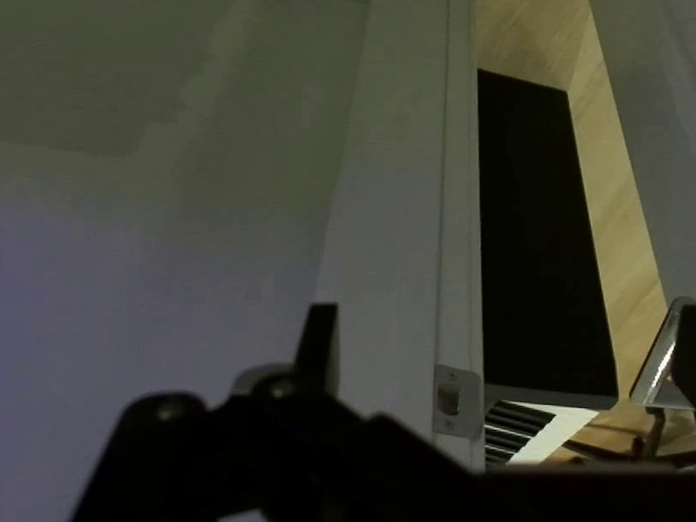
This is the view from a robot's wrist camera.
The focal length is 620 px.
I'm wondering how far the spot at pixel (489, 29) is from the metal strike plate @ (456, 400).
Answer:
Approx. 44.1 in.
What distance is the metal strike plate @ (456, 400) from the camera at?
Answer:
Approx. 18.5 in.
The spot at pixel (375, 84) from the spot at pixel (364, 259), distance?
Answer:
Approx. 10.3 in.
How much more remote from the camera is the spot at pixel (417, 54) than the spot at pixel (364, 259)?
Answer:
Approx. 8.2 in.
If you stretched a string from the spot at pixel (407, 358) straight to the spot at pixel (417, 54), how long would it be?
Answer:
Approx. 17.1 in.
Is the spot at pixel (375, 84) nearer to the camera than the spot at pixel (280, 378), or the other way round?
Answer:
The spot at pixel (280, 378).
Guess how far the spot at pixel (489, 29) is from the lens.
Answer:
Approx. 54.0 in.
